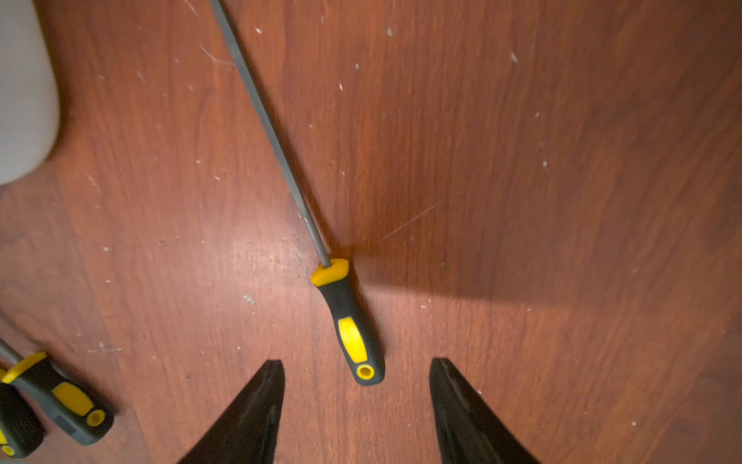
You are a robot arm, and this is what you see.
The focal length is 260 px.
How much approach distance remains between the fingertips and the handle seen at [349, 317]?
0.024m along the approach axis.

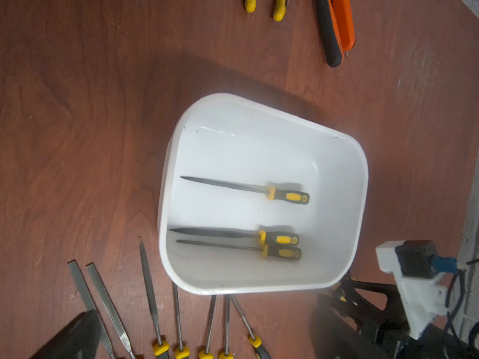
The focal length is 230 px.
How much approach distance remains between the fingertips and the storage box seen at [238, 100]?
0.148m along the approach axis.

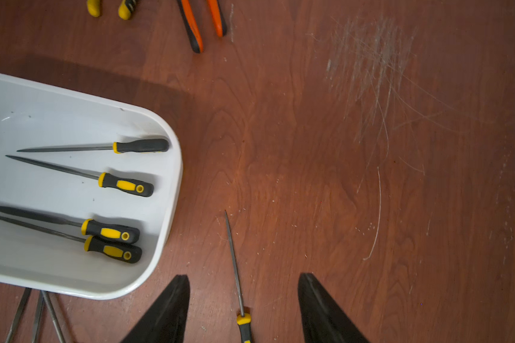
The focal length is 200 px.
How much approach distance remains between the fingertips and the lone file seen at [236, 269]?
0.107m along the approach axis.

